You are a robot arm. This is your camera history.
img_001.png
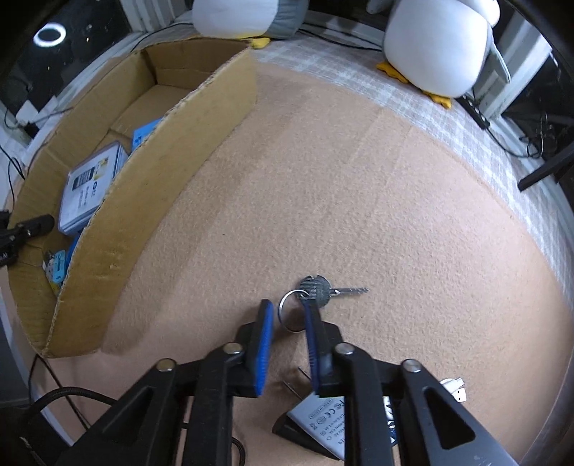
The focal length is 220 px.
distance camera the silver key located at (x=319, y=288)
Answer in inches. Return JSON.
{"answer_in": 5.2}
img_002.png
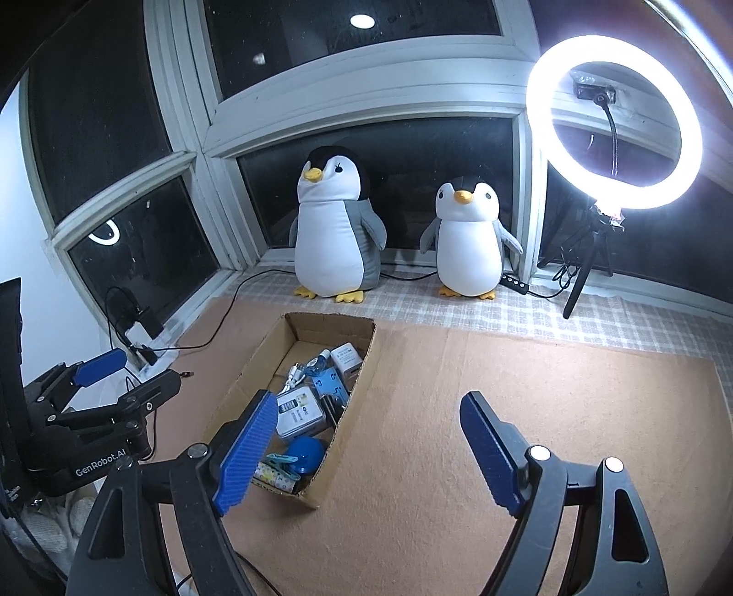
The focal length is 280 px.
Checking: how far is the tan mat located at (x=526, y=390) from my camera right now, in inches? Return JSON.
{"answer_in": 13.3}
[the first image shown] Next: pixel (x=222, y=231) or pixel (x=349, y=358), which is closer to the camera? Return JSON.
{"answer": "pixel (x=349, y=358)"}
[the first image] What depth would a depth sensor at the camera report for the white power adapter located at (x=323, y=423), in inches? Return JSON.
{"answer_in": 3.5}
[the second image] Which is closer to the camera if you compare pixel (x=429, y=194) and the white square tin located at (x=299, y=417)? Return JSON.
{"answer": "white square tin located at (x=299, y=417)"}
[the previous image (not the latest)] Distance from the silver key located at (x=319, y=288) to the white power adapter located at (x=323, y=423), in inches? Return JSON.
{"answer_in": 3.2}
